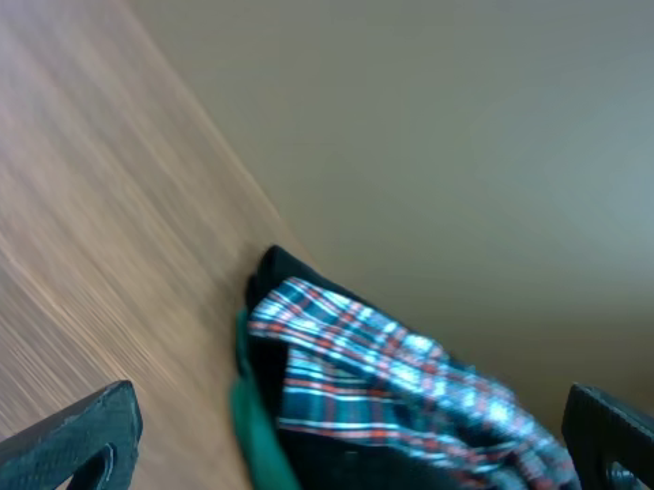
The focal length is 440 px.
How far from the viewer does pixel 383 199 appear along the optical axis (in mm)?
590

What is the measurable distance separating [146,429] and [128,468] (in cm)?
20.2

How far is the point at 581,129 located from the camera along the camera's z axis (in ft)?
1.67

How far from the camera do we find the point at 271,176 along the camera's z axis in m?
0.61

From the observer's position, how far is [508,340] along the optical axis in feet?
2.06

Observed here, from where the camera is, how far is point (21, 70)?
13.83 inches

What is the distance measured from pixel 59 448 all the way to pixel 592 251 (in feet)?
2.05

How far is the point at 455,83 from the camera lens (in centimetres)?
52.1

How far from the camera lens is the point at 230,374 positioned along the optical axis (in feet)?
1.18

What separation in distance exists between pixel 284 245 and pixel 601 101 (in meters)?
0.42

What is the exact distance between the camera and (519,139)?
0.53 m

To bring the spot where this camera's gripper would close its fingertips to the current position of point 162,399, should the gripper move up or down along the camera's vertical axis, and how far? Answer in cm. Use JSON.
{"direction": "down", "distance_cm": 6.6}

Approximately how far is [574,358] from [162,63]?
69.3 cm

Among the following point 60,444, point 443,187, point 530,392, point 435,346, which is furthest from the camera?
point 530,392

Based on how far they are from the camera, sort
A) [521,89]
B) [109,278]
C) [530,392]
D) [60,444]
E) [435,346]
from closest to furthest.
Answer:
[60,444]
[109,278]
[435,346]
[521,89]
[530,392]

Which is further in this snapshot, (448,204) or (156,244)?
(448,204)

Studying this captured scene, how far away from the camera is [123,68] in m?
0.48

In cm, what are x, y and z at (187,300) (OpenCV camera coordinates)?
(-11.2, 4.5, 36.8)

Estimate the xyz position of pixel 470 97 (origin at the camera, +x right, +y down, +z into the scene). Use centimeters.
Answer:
(17.5, -18.0, 52.3)

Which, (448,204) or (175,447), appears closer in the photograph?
(175,447)

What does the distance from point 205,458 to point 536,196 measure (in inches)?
18.74

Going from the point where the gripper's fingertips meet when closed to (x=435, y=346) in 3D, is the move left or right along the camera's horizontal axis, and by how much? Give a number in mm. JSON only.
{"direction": "right", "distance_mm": 98}

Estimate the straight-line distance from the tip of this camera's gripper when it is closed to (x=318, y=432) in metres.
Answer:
0.24

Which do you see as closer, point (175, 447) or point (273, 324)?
point (175, 447)

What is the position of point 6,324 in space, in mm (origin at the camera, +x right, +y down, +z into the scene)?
(-165, 41, 240)

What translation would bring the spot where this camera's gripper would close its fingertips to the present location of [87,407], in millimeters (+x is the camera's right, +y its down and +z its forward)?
(-49, -6, -14)

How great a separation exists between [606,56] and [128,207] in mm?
526
